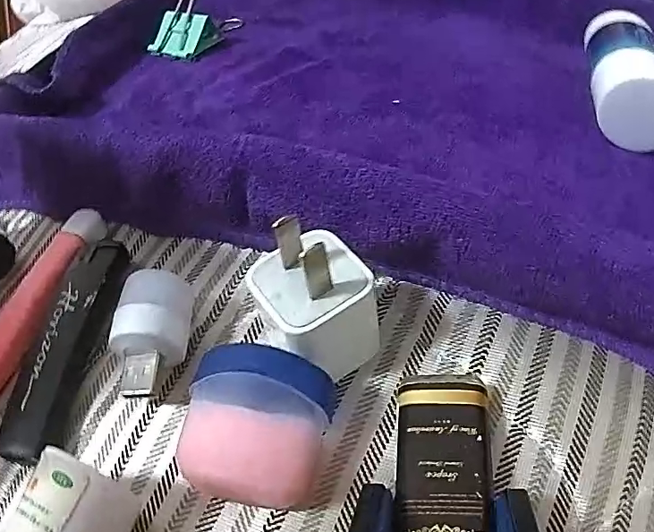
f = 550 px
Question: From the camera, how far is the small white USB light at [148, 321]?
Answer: 14.3 centimetres

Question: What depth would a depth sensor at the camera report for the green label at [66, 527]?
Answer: 10.1 centimetres

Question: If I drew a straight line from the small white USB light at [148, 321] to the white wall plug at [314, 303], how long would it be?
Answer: 4.8 centimetres

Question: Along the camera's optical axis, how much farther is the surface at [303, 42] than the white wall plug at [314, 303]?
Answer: 15.1 centimetres

